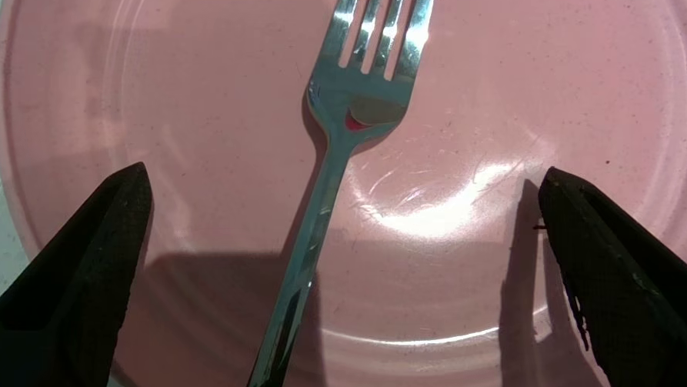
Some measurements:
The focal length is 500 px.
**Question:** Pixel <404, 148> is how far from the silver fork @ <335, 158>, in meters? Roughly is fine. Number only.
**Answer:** 0.02

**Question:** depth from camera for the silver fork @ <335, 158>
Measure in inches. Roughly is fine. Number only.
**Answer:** 5

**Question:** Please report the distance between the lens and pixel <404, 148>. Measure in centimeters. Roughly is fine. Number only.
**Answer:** 13

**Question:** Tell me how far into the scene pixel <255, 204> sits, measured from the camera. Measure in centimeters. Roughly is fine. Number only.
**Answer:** 12

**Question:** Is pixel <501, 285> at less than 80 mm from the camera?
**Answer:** no

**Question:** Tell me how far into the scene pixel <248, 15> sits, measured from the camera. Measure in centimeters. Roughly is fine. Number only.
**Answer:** 13

